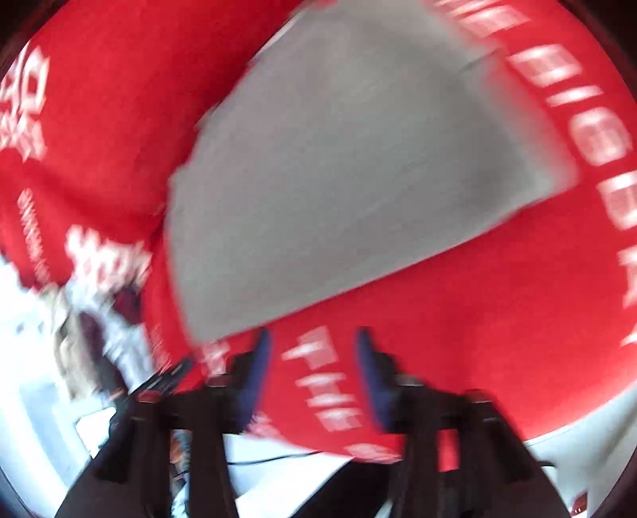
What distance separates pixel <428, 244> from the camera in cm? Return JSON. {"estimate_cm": 12.6}
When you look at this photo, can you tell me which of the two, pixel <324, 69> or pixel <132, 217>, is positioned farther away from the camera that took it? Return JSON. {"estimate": "pixel <132, 217>"}
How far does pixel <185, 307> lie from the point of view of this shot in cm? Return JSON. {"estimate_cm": 33.8}
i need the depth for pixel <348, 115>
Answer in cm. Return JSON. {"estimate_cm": 14.0}
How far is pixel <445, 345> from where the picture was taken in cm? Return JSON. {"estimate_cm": 13.1}
